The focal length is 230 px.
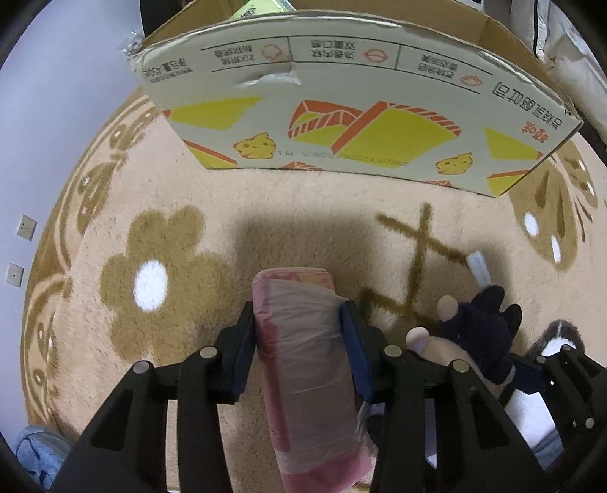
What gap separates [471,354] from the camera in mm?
92

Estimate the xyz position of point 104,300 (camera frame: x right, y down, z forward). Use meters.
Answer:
(-0.154, 0.042, 0.133)

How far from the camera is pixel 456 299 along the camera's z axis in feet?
0.404

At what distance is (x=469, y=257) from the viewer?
0.424 ft

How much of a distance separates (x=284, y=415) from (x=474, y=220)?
6.87 inches

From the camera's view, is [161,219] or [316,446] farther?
[161,219]

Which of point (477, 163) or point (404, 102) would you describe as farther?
point (477, 163)

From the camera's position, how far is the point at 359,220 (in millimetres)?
144

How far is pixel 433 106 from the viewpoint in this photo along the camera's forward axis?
0.263 feet

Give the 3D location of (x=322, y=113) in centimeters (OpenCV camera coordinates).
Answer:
(1.1, -6.6, 10.1)

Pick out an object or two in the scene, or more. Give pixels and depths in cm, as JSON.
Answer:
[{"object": "printed cardboard box", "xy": [342, 114], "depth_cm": 9.9}, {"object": "tan rug", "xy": [304, 212], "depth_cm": 14.8}, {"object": "pink roll", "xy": [304, 360], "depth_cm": 9.8}]

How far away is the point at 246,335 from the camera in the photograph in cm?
8.9

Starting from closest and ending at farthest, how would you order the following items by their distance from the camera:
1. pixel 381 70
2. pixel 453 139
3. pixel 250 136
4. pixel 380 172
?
pixel 381 70
pixel 453 139
pixel 250 136
pixel 380 172

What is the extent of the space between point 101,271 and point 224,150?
144 millimetres

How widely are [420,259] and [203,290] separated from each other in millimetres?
138

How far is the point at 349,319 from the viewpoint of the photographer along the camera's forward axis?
0.318ft

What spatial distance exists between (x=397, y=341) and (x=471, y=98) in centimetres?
13.4

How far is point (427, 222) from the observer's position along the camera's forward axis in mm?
140
